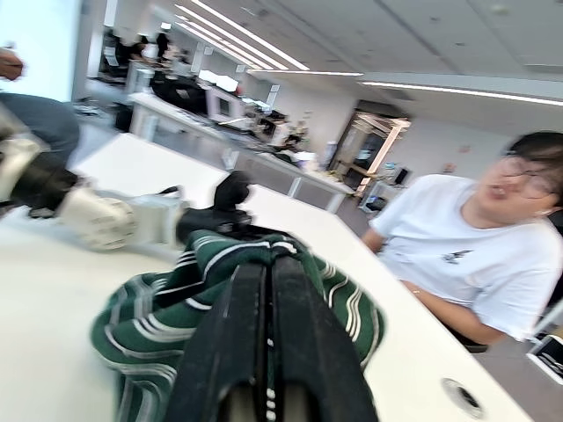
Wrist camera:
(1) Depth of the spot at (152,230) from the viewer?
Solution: Around 325 millimetres
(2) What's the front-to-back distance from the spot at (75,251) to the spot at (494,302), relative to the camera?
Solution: Around 442 millimetres
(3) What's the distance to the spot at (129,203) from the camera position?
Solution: Around 314 millimetres
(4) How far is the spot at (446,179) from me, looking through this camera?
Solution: Around 842 millimetres
